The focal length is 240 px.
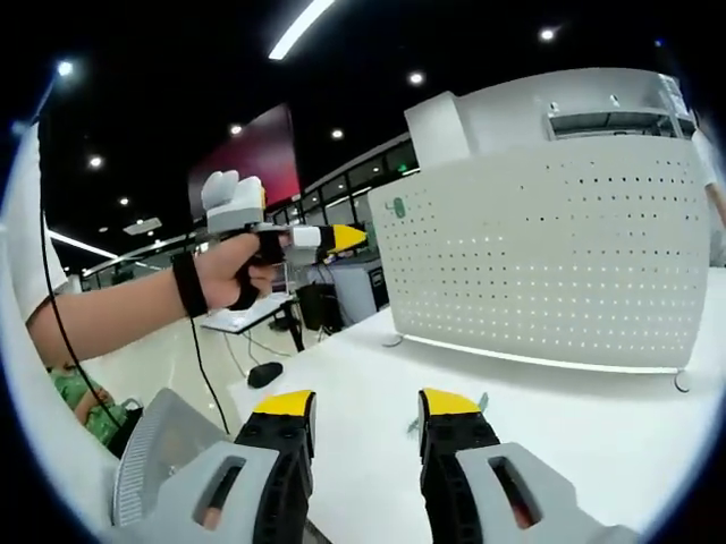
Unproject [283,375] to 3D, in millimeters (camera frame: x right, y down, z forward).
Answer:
(-197, 226, 510)

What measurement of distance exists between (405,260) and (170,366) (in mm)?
3598

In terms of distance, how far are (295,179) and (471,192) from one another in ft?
1.603

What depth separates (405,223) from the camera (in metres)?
0.487

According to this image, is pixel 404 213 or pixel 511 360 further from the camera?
pixel 404 213

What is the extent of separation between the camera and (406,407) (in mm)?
344

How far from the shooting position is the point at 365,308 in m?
2.546

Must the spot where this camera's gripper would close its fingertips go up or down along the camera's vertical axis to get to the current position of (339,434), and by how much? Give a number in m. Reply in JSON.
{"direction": "down", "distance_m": 0.179}

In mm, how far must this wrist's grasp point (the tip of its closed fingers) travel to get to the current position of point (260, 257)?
182

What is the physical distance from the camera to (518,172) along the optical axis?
0.286 metres

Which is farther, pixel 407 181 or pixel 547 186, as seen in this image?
pixel 407 181

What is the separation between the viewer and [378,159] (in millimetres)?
3942

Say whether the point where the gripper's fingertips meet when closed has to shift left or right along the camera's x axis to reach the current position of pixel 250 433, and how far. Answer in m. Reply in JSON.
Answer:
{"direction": "left", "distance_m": 0.051}

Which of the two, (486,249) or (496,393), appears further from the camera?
(486,249)

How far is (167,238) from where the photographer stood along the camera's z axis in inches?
156.75

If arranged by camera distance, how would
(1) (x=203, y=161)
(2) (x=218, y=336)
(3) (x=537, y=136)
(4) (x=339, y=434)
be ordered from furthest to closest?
(2) (x=218, y=336) > (3) (x=537, y=136) > (1) (x=203, y=161) > (4) (x=339, y=434)

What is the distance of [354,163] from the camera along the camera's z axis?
4267mm

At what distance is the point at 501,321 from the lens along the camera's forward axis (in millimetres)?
382

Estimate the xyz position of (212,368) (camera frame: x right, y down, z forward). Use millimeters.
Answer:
(-1756, 1016, 2190)

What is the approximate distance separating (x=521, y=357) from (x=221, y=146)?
111.1 cm

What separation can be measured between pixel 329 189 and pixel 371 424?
5.098 meters

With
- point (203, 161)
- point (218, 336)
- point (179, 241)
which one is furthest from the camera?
point (179, 241)

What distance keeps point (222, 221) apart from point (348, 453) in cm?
32.9

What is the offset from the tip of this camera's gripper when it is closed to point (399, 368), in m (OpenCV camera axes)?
(0.056, 0.125, 0.333)

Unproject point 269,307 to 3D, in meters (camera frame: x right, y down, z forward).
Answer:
(-0.328, 0.094, 0.759)

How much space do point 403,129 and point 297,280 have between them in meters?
3.391

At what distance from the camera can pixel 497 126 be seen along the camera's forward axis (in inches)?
79.68
